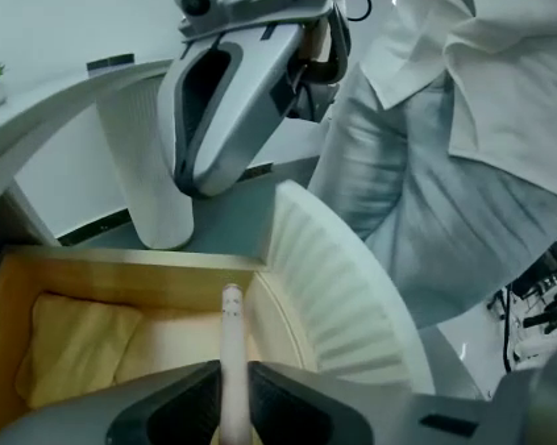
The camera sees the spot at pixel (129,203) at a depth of 625mm.
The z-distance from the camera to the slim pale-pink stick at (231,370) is 90mm.
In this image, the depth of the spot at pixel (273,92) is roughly 101mm.
